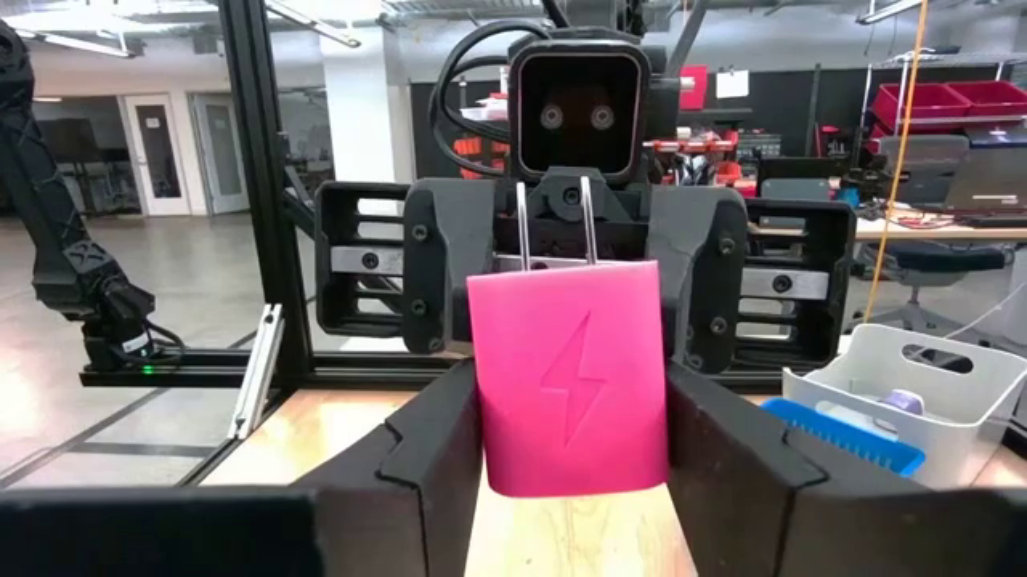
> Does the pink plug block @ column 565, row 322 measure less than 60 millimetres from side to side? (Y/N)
Y
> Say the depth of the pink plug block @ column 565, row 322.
The distance between the lens and the pink plug block @ column 565, row 322 is 86 millimetres.
